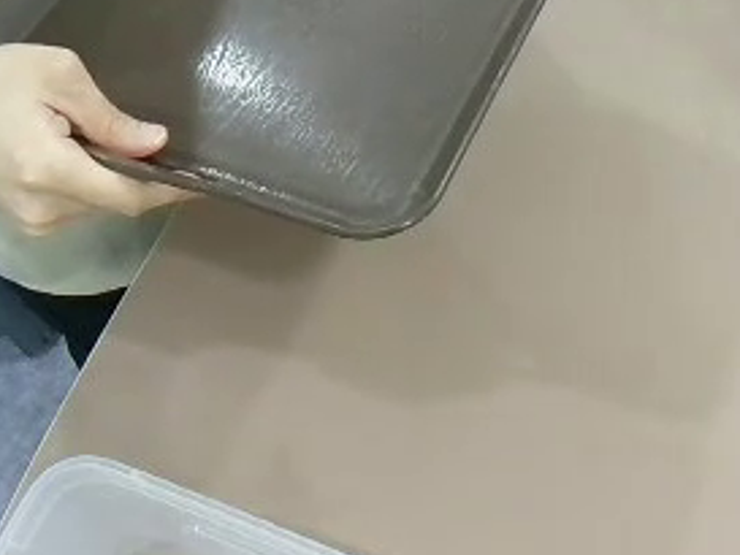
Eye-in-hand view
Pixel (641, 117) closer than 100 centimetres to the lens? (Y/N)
Y
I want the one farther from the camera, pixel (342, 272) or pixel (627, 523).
Pixel (342, 272)
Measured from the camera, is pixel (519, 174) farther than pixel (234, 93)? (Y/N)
Y
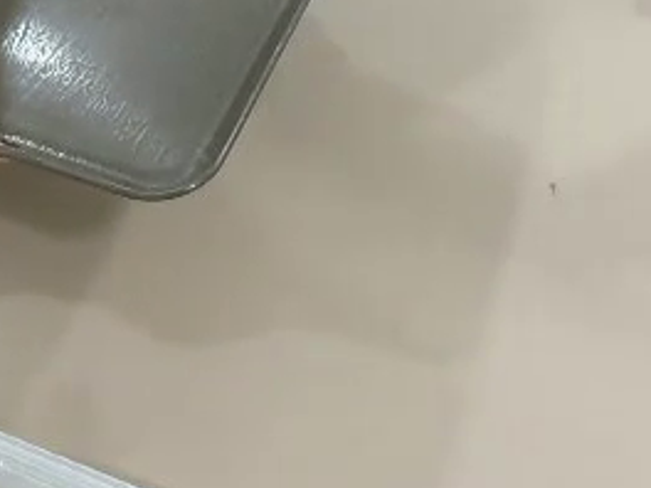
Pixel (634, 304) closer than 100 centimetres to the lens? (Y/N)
Y
